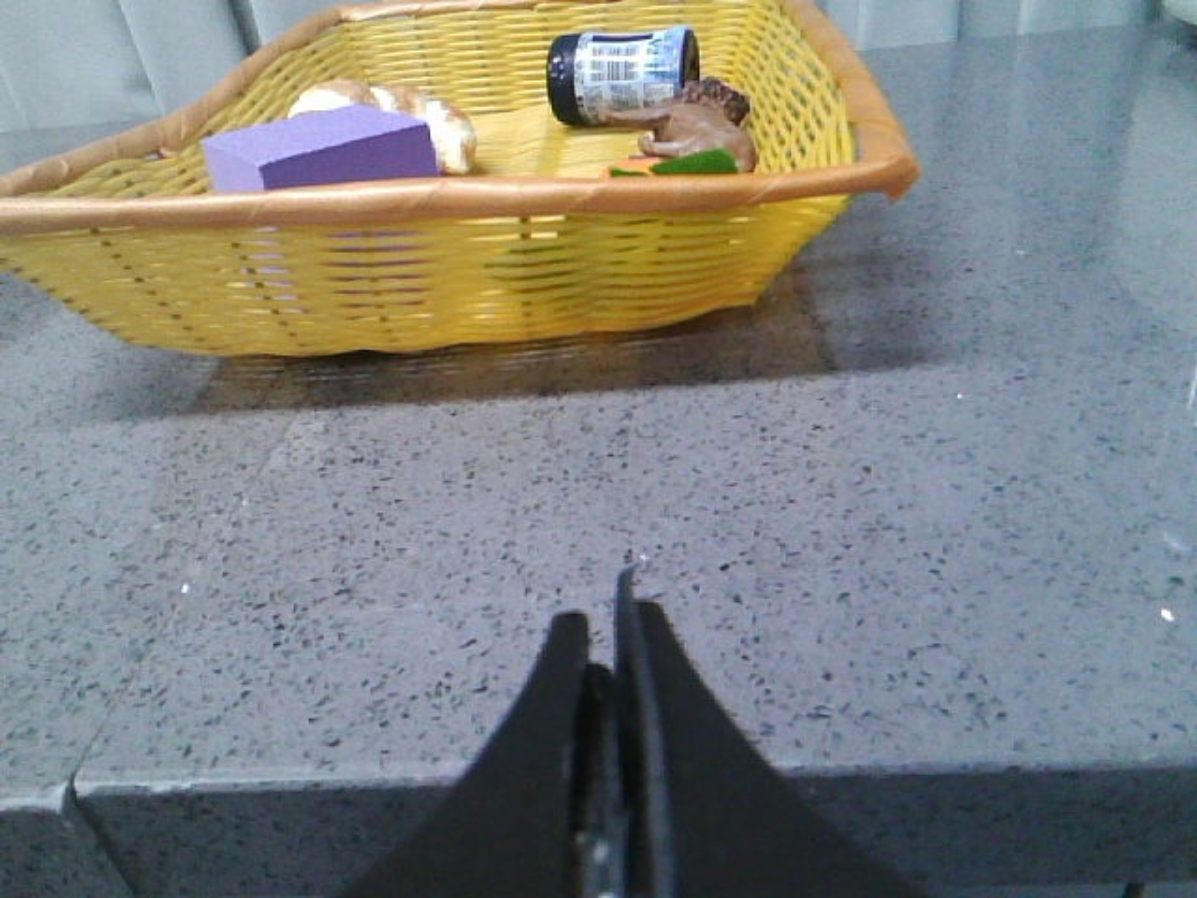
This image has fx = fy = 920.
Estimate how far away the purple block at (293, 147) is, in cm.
30.9
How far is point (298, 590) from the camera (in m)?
0.230
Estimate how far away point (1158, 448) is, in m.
0.245
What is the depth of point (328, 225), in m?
0.257
